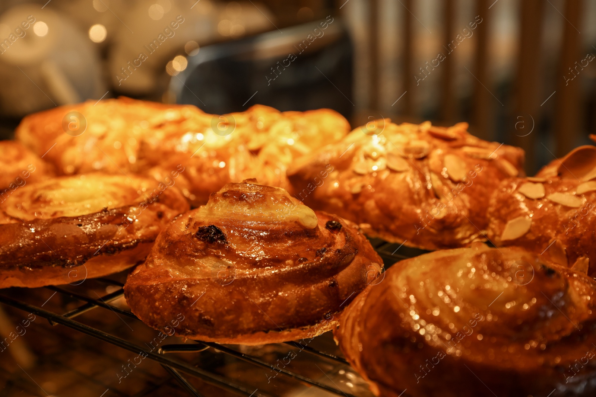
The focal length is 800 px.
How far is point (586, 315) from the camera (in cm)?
27.3
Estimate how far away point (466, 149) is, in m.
0.370
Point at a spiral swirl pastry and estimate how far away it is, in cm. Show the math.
Pixel: (251, 268)
Endpoints: (126, 282), (377, 256)
Size in the image = sqrt((377 - 126)^2 + (282 - 256)^2) = 252 px
Physical size ≈ 9.5 cm
Distance from the camera = focal length * physical size / size in the image = 800 * 9.5 / 252 = 30.2 cm
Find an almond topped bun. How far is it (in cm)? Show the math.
Pixel: (177, 142)
Endpoints: (15, 135), (344, 135)
Size in the image = 344 - 15 = 329 px
Physical size ≈ 17.6 cm
Distance from the camera = focal length * physical size / size in the image = 800 * 17.6 / 329 = 42.8 cm
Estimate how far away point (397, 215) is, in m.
0.358
